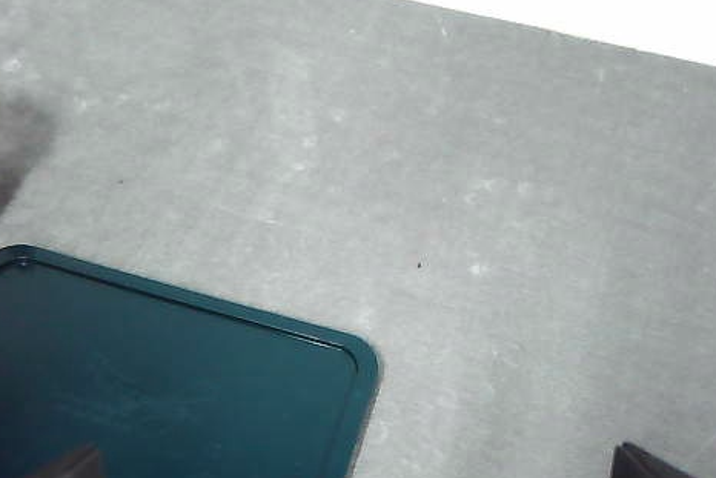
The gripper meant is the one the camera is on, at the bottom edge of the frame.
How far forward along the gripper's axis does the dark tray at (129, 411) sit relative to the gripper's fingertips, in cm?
25.0 centimeters
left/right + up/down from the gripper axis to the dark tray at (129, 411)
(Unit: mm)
133 millimeters left; 134 millimeters down
